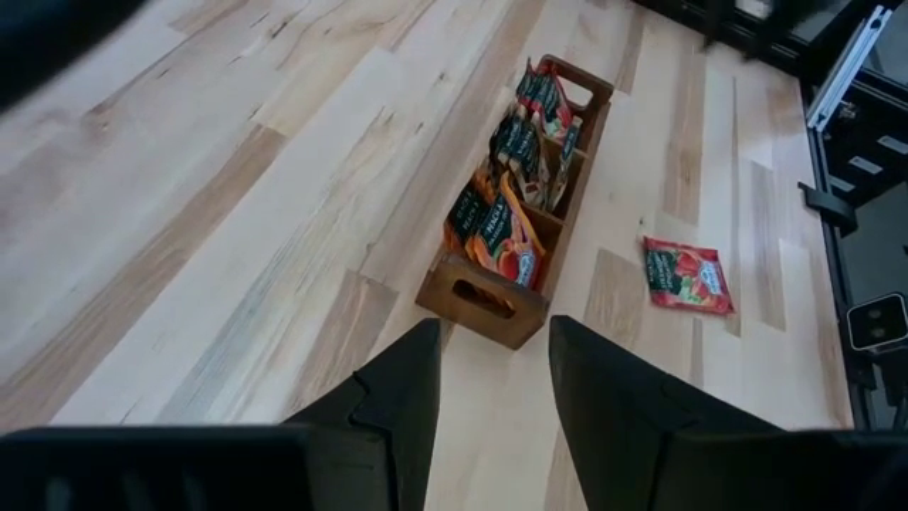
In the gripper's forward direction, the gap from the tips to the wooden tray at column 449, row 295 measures seventeen centimetres.
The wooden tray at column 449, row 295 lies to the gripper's left.
